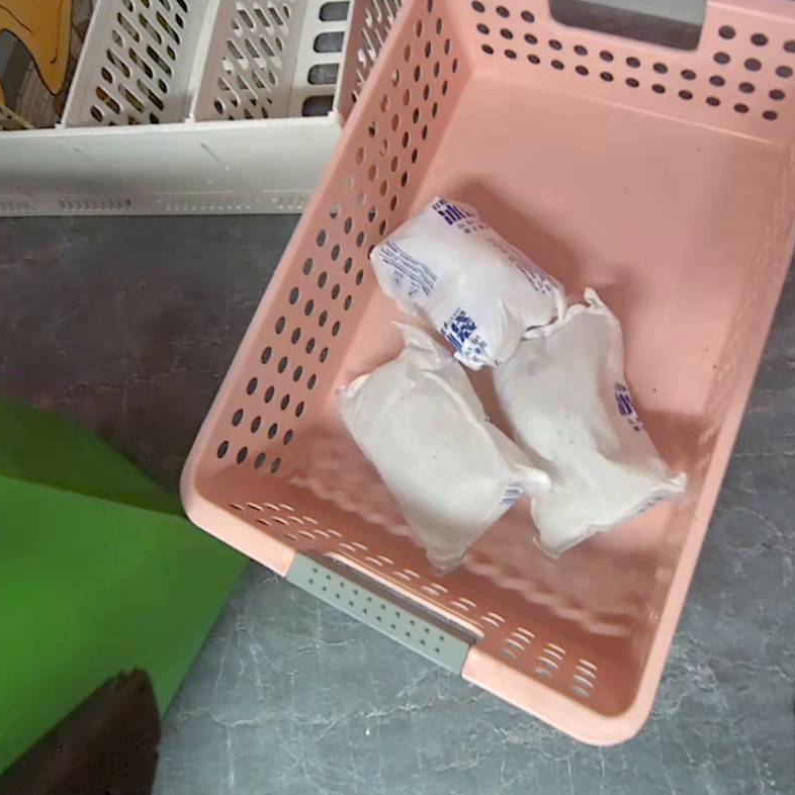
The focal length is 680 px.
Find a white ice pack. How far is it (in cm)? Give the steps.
Location: (452, 274)
Opposite edges: (402, 225), (522, 335)
Span in the image = √((522 - 402)² + (335 - 225)²) = 163 px
True span ≈ 8.2 cm
Depth = focal length × true span / span in the image = 680 × 8.2 / 163 = 34.2 cm
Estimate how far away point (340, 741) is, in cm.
33.3
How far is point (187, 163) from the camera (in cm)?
38.3
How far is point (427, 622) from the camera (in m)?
0.262
